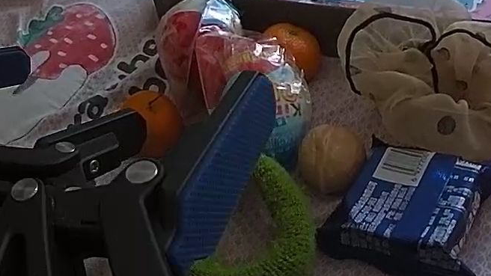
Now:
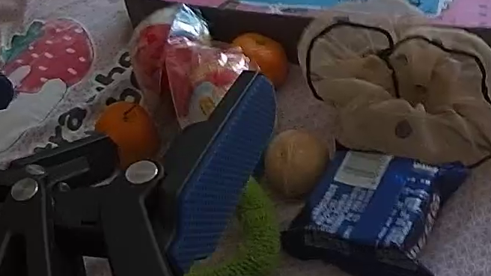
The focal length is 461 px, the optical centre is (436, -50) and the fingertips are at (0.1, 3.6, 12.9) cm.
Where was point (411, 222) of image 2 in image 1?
[455, 221]
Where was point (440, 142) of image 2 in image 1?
[482, 139]
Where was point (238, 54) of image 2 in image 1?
[273, 45]
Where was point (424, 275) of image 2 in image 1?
out of view
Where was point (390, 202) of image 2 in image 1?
[432, 200]
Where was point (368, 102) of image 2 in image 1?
[409, 97]
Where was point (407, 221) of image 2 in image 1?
[451, 219]
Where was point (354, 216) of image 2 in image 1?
[395, 214]
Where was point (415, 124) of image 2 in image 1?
[458, 120]
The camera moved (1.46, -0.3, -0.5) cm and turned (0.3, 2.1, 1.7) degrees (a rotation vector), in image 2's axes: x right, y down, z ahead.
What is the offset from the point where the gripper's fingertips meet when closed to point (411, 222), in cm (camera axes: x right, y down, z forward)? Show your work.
Same point in image 1: (455, 221)
Lens distortion: too large to triangulate
Depth ≈ 16.1 cm
Right of the camera ≈ -1.0 cm
Down from the camera ≈ 10.9 cm
From the fingertips = (right, down, depth) - fingertips = (-1.0, 10.9, 16.1) - (0.1, 3.6, 12.9) = (-1.1, 7.3, 3.2) cm
Is that point where the fingertips would close? no
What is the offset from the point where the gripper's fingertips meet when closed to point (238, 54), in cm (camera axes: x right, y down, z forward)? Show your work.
Same point in image 1: (273, 45)
Lens distortion: too large to triangulate
Depth ≈ 22.2 cm
Right of the camera ≈ -10.4 cm
Down from the camera ≈ 5.5 cm
From the fingertips = (right, down, depth) - fingertips = (-10.4, 5.5, 22.2) - (0.1, 3.6, 12.9) = (-10.5, 1.9, 9.3) cm
Is that point where the fingertips would close? no
